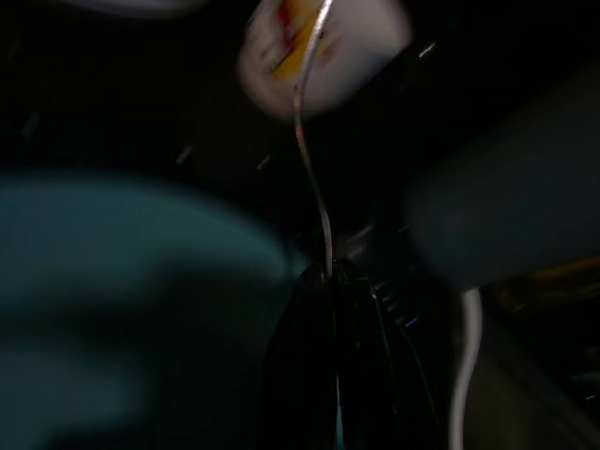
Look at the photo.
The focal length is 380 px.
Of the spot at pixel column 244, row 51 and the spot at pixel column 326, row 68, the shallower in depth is the spot at pixel column 326, row 68.
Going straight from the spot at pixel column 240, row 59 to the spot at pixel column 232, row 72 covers 17 mm.
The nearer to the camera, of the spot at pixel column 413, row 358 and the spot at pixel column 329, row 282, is the spot at pixel column 413, row 358.
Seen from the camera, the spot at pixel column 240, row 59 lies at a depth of 275 mm.
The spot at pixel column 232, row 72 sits 265 mm from the camera.
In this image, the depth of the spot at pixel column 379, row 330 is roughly 76 mm.
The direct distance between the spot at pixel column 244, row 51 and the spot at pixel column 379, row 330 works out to 253 mm.
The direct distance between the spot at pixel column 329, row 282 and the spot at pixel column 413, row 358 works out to 31 mm.
